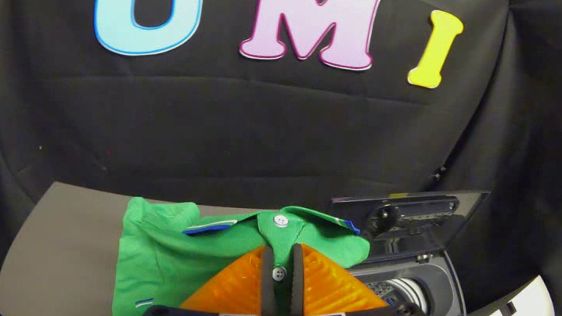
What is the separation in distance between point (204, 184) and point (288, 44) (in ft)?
1.813

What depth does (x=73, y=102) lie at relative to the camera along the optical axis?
547 millimetres

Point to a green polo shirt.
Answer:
(156,257)

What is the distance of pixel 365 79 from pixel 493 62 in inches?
23.96

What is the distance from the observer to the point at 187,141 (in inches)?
27.68

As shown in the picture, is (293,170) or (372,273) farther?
(293,170)

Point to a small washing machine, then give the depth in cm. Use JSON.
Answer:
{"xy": [416, 289], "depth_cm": 49.6}

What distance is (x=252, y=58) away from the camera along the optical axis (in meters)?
0.588

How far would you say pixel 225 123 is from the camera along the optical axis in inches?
27.17

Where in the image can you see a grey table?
[53,257]

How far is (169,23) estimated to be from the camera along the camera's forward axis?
48.2cm

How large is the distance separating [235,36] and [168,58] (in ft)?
0.582

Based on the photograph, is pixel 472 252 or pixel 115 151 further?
pixel 472 252

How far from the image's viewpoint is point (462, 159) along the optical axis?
904mm

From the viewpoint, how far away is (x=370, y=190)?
0.958m

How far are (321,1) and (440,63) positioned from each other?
45.4 centimetres

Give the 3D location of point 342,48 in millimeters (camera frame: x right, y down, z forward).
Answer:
(162, -329, 603)

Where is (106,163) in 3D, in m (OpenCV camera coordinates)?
(-0.561, 0.028, 0.693)

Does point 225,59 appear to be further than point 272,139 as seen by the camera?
No

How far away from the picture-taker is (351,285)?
9.8 centimetres
